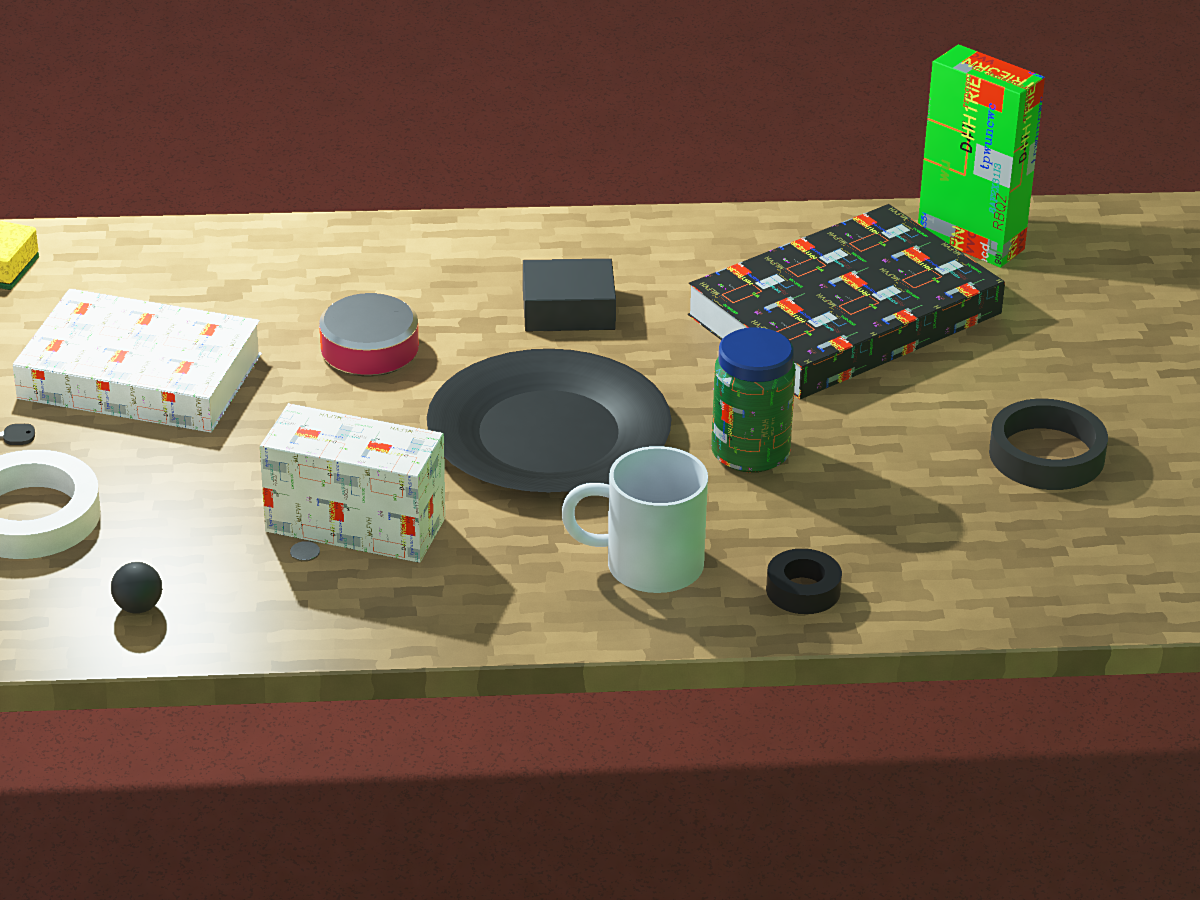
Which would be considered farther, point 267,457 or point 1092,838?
point 1092,838

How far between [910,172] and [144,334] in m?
1.771

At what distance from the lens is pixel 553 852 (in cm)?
298.7

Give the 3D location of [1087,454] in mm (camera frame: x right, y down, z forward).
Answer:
(399, 4, 2417)

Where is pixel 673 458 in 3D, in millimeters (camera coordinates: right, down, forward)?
(58, 7, 2314)

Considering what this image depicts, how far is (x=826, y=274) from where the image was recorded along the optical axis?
102.78 inches

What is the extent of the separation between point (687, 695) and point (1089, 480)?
2.796 ft

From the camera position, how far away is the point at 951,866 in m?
2.979

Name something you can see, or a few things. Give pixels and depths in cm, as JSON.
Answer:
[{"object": "book", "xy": [138, 360], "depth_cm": 248.7}, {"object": "coin", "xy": [305, 551], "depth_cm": 233.6}]

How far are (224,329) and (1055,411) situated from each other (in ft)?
2.325

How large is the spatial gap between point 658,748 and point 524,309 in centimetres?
69.3

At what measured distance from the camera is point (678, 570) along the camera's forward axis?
229.5 cm

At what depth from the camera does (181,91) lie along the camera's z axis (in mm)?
4216

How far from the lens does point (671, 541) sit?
227.5cm

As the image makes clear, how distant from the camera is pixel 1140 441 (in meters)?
2.474

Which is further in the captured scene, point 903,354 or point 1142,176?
point 1142,176

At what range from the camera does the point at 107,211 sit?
3.954m

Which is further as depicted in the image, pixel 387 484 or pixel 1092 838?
pixel 1092 838
